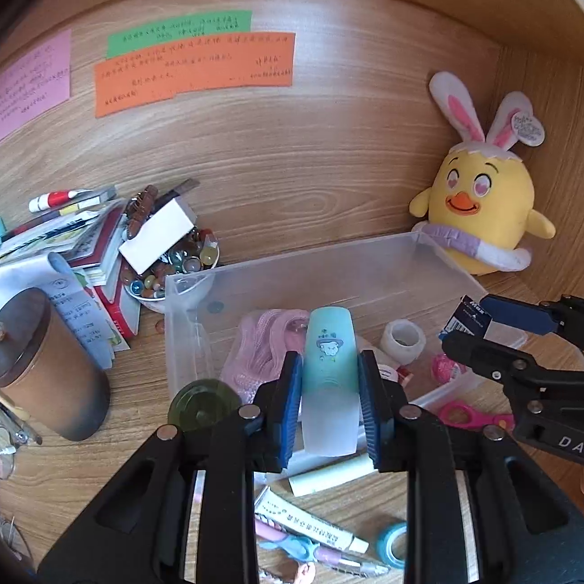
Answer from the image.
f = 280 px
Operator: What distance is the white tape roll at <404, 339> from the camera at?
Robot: 9.6 inches
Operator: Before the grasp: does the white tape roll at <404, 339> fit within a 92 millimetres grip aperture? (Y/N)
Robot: Y
